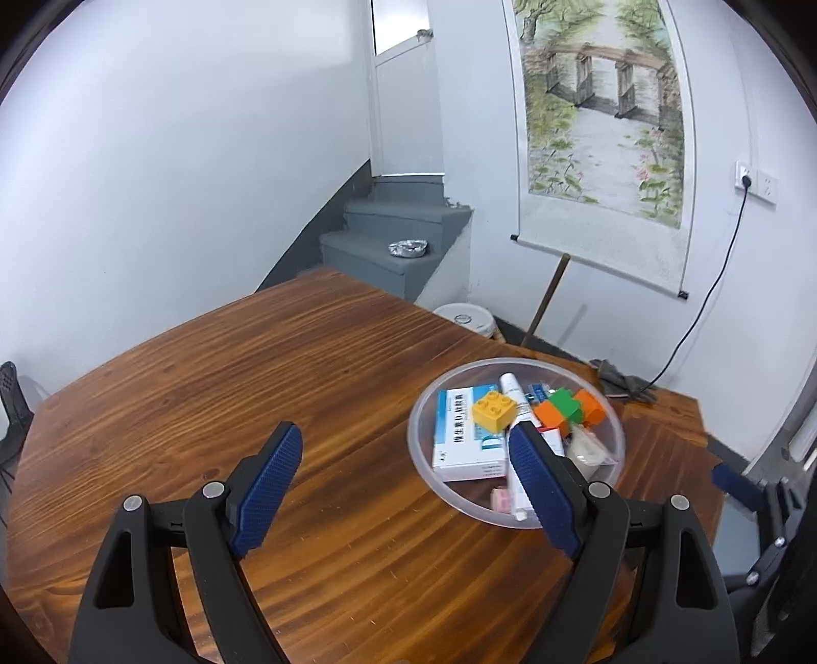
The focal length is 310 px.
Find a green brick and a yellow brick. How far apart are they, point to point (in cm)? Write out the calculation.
Green brick: pixel (562, 400), depth ≈ 27.0 cm
Yellow brick: pixel (495, 411), depth ≈ 26.6 cm
Difference in the image plane ≈ 7.2 cm
Depth difference = 27.0 - 26.6 = 0.4 cm
Total distance = √(difference in the image plane² + depth difference²) = √(7.2² + 0.4²) = 7.2 cm
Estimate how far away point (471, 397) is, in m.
0.326
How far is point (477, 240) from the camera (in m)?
1.506
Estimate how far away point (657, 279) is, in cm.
82.3
